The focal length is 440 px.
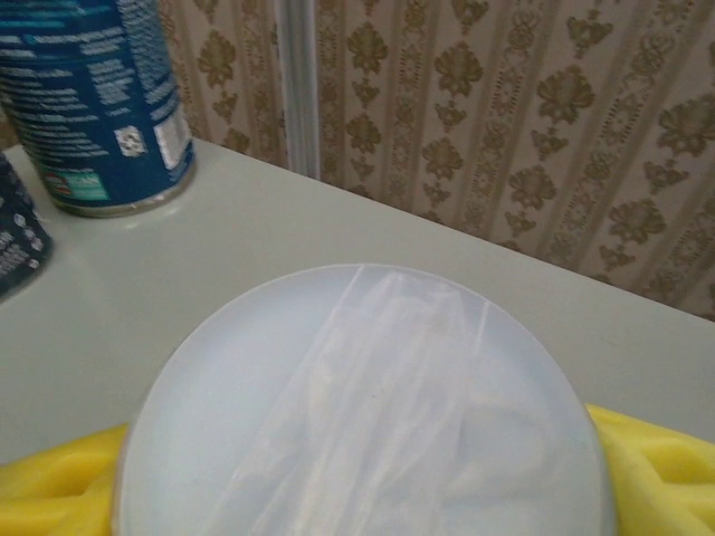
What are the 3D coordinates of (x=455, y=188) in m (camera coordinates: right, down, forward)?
(0.149, -0.128, 0.692)

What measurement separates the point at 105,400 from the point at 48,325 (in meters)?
0.051

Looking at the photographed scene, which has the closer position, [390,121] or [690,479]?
[690,479]

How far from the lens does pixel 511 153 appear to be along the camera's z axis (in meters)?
0.610

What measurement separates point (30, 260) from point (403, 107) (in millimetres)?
560

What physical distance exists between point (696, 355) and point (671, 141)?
1.392ft

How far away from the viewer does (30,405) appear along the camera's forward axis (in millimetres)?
159

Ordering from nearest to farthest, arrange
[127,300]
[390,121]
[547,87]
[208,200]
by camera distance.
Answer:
[127,300] → [208,200] → [547,87] → [390,121]

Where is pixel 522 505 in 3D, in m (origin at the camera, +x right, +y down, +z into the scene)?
(0.023, 0.034, 0.062)

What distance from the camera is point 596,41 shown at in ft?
1.581

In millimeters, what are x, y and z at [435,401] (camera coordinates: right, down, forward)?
(13, 23, 75)

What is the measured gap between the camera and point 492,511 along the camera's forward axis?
6.1 centimetres

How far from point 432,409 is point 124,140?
0.688 feet

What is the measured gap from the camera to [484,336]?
0.086m

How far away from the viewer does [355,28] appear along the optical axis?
62.2cm

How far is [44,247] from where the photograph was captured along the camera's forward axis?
20.8 cm

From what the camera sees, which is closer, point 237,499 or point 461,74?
point 237,499

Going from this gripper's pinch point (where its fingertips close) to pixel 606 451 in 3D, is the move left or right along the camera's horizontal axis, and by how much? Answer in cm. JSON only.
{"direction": "right", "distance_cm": 3.8}

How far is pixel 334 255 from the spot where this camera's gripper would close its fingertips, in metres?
0.139

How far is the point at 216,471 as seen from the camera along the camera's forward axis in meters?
0.062

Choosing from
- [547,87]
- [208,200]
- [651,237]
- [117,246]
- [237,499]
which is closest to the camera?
[237,499]

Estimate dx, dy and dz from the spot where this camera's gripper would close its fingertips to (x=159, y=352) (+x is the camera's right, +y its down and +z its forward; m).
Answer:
(-0.085, 0.000, 0.084)

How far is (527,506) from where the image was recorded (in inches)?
2.43

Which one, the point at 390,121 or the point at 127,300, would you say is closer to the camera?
the point at 127,300

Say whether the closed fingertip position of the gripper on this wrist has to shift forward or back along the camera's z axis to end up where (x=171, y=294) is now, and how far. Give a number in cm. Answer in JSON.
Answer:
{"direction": "forward", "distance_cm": 10.8}

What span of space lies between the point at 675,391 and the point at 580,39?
0.459 m
